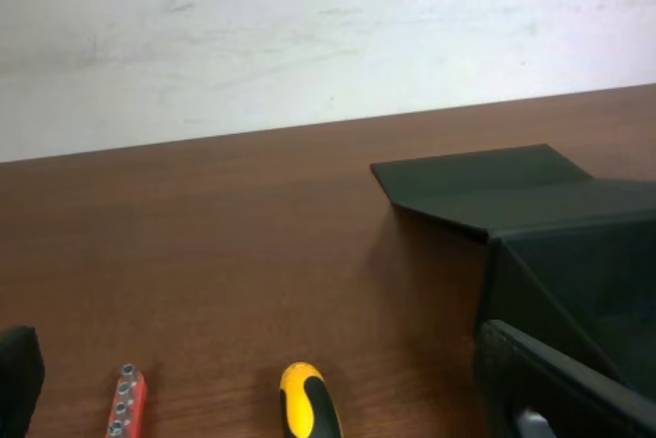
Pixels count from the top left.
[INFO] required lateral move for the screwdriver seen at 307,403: right
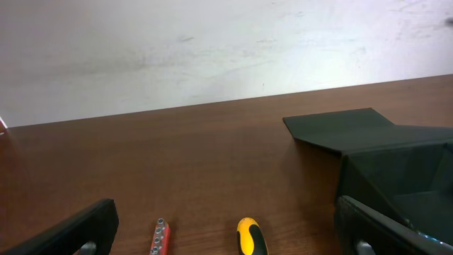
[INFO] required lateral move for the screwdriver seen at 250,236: right
